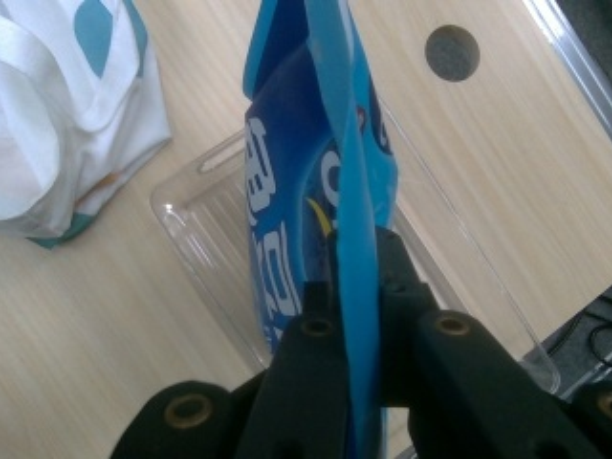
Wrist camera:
Estimate depth: the point at [37, 79]. [m] Leave out the unit.
=> 0.231
As seen in the photo, which lies farther from the camera: the point at [209, 140] or the point at [385, 398]?
=> point at [209, 140]
What's the depth to the point at [586, 364] in m? Leave out the unit.
=> 0.965
Estimate the camera's range to the point at [25, 87]. [m] Leave out the unit.
=> 0.278
Distance of the point at [224, 211] from the lens in m? Leave out the unit.
=> 0.328
The point at [182, 77]: less than 0.7 m from camera? (yes/no)
=> Yes
